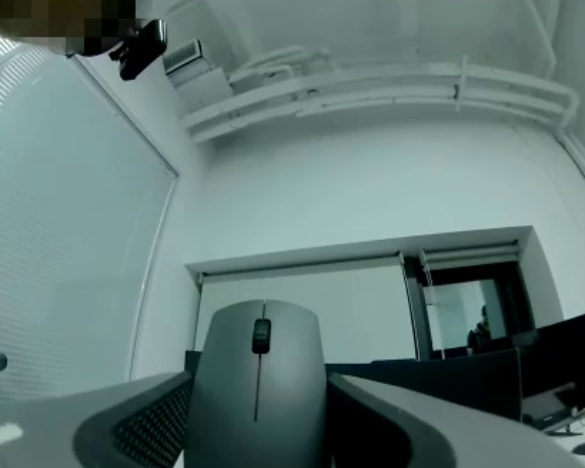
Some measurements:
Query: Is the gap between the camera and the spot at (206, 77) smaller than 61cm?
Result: no
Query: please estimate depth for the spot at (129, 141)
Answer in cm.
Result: about 99.2cm
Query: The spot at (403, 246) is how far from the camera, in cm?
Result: about 113.1cm
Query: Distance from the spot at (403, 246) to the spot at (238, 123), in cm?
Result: about 137.4cm
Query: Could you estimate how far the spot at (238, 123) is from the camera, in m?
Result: about 1.527m
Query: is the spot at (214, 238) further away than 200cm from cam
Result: no
